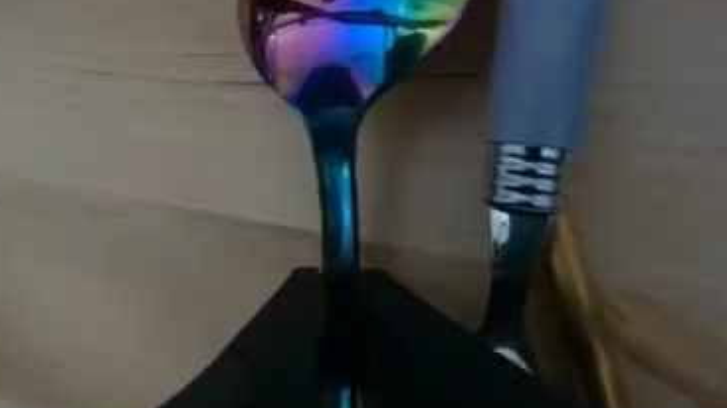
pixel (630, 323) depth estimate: 9.9cm
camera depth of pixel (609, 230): 10.1cm
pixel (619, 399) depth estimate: 9.8cm
